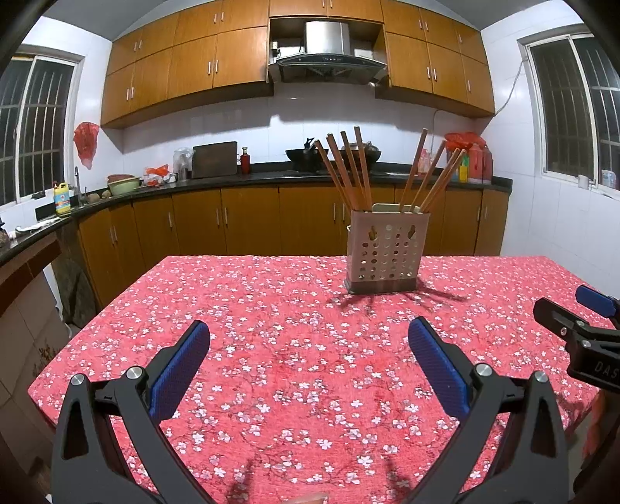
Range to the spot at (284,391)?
approximately 21.3 cm
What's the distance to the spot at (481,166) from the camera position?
approximately 157.5 cm
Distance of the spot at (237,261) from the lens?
approximately 52.6 cm
